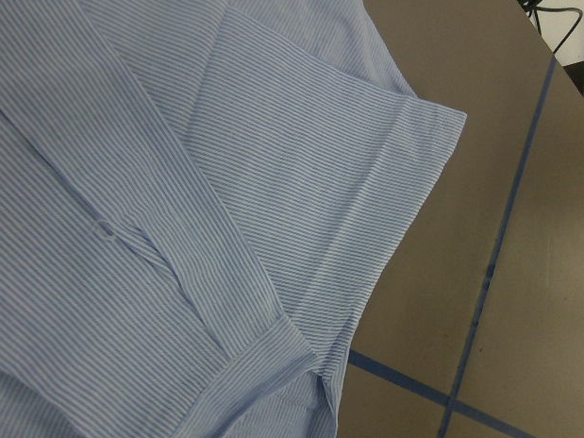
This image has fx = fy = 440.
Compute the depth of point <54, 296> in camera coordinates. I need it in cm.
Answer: 21.2 centimetres
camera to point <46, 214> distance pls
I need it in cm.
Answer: 21.2 centimetres
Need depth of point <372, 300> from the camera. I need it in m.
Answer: 0.338 metres
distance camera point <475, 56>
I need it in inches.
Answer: 16.4 inches
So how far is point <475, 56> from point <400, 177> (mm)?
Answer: 181 millimetres
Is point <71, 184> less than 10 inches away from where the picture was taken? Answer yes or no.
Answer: Yes
